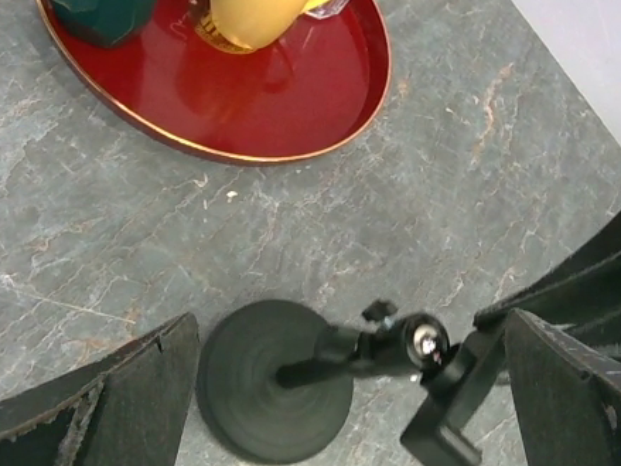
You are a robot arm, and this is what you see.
Prompt: Estimate the camera's range to point (608, 230). In inches, please.
Response: 8.5 inches

Prompt: How far does the camera sit from point (314, 262)? In inches, please.
Response: 17.4 inches

Prompt: Find the depth of point (337, 431). In inches, please.
Response: 15.1 inches

Prompt: What depth would a depth sensor at the camera report for point (188, 133)? In inches, please.
Response: 17.2 inches

Prompt: depth of point (324, 128)
In inches, please.
Response: 19.4 inches

Prompt: I want the one farther from the camera, point (265, 145) or point (392, 105).
Response: point (392, 105)

Prompt: Could you work out the distance between point (337, 431) and point (392, 105)? In inches, please.
Response: 12.4 inches

